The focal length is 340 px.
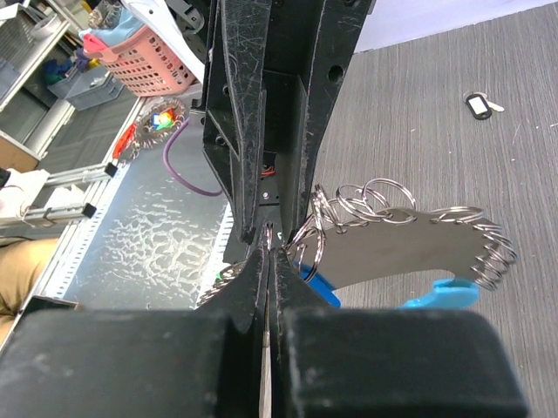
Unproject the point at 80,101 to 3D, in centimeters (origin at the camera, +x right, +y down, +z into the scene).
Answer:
(-201.4, -116.0, 352.7)

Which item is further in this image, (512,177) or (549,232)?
(512,177)

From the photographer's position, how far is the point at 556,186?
0.382 metres

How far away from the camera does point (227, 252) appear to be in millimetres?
544

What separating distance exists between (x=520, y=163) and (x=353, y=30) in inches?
14.67

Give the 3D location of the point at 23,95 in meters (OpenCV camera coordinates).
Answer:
(-2.640, -1.237, 3.559)

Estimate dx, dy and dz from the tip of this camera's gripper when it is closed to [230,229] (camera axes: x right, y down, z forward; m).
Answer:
(-0.070, 0.010, 0.417)

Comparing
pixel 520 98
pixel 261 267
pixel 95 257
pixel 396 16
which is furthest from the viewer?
pixel 95 257

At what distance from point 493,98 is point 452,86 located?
6.4cm

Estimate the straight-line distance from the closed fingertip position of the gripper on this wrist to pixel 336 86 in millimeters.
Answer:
84

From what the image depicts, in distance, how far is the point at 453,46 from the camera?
56.2 cm

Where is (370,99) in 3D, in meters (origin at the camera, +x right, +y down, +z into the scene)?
(0.165, -0.194, 0.583)

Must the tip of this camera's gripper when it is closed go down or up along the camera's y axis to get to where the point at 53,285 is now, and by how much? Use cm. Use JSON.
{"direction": "down", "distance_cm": 13.3}

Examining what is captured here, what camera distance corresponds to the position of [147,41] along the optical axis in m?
0.770

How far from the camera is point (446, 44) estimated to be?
1.876ft

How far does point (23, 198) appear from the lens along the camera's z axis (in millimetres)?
886

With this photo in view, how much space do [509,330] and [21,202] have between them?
1.054 meters

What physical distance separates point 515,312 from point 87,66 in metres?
4.400

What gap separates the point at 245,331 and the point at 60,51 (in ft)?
15.701

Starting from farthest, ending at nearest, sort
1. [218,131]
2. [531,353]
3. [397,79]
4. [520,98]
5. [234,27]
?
1. [397,79]
2. [520,98]
3. [531,353]
4. [218,131]
5. [234,27]

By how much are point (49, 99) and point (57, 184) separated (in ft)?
12.050

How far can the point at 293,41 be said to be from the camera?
6.60 inches

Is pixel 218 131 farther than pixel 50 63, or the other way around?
pixel 50 63

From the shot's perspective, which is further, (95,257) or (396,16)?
(95,257)

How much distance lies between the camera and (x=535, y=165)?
405 mm

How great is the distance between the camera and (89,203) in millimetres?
774

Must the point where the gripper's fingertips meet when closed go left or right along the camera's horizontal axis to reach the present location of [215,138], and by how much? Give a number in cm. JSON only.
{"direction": "left", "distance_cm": 3.1}
